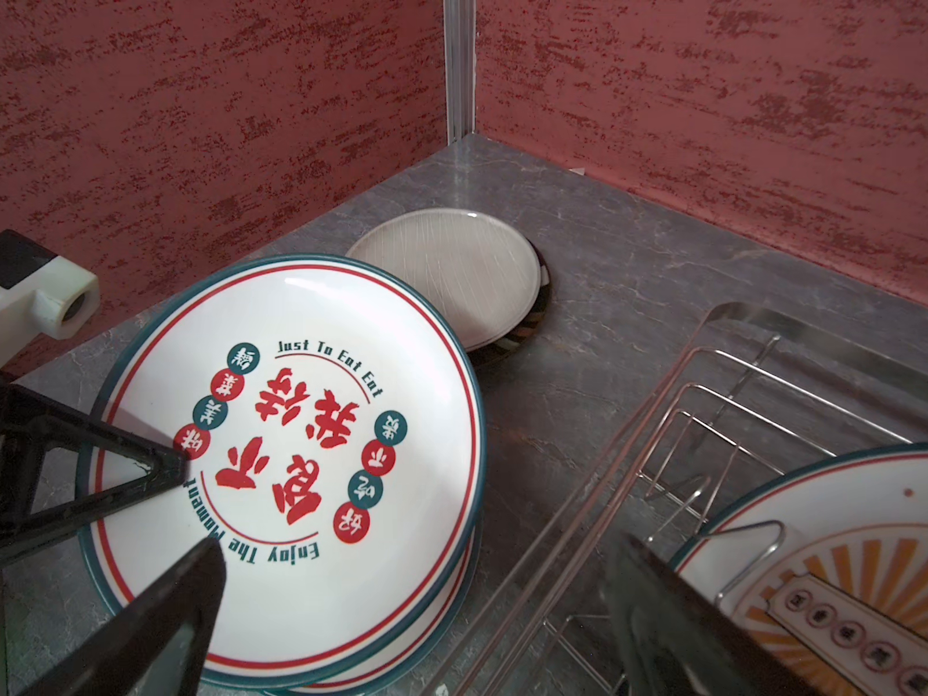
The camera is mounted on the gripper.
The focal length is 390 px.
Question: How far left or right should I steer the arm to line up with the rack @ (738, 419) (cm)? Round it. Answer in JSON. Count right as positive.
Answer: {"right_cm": 26}

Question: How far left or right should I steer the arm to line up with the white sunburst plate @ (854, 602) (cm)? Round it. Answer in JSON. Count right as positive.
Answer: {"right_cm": 18}

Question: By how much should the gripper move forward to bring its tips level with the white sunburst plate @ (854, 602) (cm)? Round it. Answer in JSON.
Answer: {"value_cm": 3}

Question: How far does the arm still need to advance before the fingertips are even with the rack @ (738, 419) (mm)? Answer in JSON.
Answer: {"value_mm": 178}

